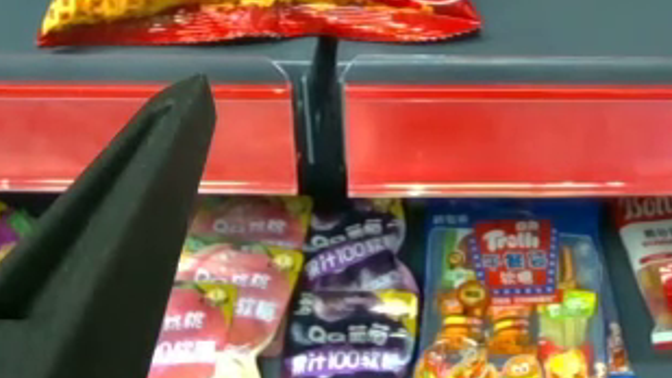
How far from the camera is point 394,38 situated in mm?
247

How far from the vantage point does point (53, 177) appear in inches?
11.04

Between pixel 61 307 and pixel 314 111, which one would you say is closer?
pixel 61 307

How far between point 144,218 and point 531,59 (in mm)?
178

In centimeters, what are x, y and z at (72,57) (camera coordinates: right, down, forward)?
(-9.1, -4.7, 26.2)

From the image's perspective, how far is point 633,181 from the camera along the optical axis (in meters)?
0.254

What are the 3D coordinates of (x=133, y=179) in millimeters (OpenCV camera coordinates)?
(-26, -2, 100)

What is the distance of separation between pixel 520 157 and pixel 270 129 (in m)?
0.090

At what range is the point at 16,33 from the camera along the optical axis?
0.276 metres

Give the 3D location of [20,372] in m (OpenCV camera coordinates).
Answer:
(-0.030, 0.017, 0.075)

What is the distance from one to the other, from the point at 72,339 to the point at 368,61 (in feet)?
0.590

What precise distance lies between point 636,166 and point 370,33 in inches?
4.29

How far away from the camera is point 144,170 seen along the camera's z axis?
101 millimetres

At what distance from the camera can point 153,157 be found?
0.104m

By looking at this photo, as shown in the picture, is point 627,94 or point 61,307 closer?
point 61,307

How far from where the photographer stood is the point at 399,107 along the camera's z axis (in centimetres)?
24.9

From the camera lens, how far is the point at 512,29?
25.3cm

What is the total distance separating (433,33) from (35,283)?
0.184 meters

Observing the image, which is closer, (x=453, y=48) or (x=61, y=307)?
(x=61, y=307)

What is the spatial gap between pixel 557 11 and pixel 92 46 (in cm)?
17.1

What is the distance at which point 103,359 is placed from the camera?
0.087m
